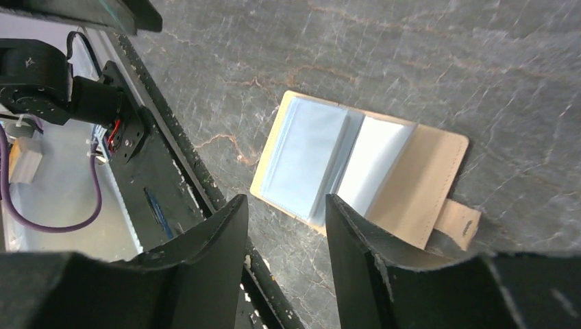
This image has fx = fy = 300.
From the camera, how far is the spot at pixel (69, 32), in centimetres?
62cm.
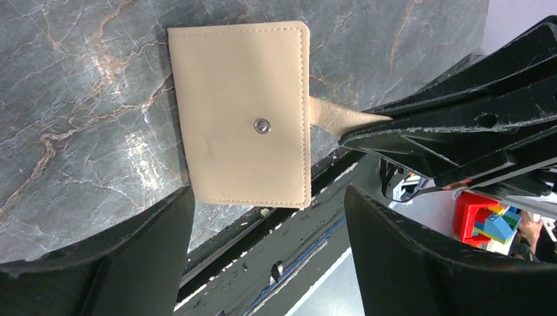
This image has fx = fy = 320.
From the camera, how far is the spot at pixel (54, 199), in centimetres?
15cm.
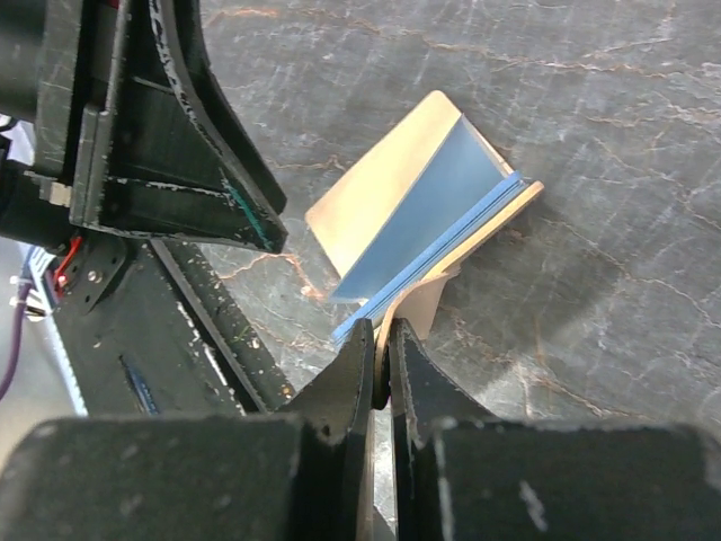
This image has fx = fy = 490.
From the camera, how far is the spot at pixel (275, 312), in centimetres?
30cm.
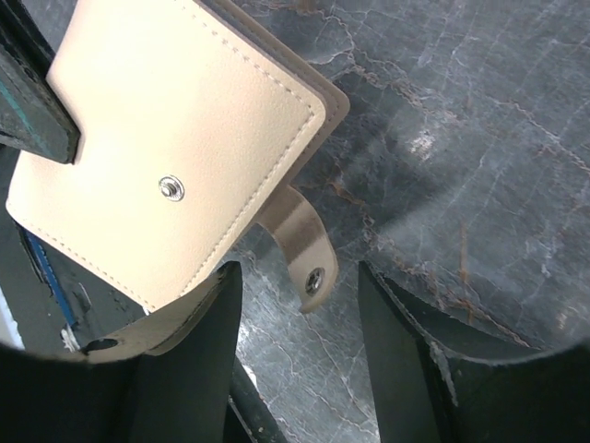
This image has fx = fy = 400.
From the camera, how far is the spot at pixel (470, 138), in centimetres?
14cm.
